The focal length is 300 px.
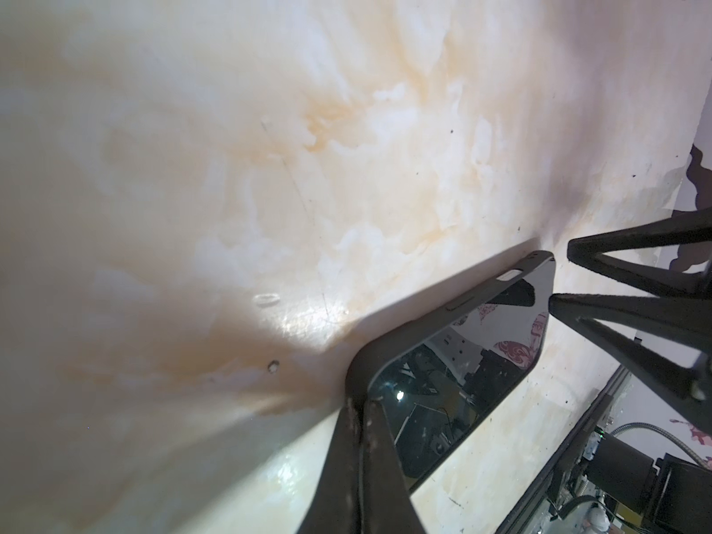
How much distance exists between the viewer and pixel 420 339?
0.356 feet

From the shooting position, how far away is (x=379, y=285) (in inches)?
4.04

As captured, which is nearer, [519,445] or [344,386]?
[344,386]

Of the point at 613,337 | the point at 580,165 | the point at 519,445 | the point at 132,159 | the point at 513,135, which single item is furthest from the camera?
the point at 519,445

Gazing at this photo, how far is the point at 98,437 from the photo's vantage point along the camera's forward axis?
63 mm

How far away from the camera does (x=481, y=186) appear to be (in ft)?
0.41

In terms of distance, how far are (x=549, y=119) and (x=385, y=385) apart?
5.78 inches

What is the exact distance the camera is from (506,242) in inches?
5.96

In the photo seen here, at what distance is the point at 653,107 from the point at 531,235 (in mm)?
227

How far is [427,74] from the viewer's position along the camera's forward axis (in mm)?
92

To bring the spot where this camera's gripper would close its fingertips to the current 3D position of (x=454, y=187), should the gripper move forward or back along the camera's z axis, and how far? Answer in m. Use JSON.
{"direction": "forward", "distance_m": 0.018}

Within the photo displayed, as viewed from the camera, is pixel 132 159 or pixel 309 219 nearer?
pixel 132 159

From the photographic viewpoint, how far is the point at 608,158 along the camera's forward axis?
22.0 centimetres

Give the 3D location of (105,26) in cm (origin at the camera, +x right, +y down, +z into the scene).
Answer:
(-4.1, -3.7, 4.8)

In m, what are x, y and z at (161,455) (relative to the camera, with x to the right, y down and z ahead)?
(-0.046, 0.041, 0.072)

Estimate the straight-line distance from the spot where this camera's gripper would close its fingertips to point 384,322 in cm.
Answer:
3.3

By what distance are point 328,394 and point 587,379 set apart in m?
0.40

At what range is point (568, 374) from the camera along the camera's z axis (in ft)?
0.98

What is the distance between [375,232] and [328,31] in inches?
2.02

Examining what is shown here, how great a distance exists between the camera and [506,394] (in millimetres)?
177

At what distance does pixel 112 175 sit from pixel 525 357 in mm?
204

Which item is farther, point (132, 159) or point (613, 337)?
point (613, 337)

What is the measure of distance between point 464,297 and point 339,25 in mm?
103

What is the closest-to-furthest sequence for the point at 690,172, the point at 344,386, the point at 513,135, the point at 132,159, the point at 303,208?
the point at 132,159 < the point at 303,208 < the point at 344,386 < the point at 513,135 < the point at 690,172

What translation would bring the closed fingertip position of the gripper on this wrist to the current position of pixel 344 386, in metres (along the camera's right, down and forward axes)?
(-0.004, -0.009, 0.008)

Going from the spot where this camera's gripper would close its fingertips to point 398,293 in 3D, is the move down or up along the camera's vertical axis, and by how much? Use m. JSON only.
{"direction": "up", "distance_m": 0.038}

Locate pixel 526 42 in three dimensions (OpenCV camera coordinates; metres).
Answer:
(0.071, -0.088, 0.120)
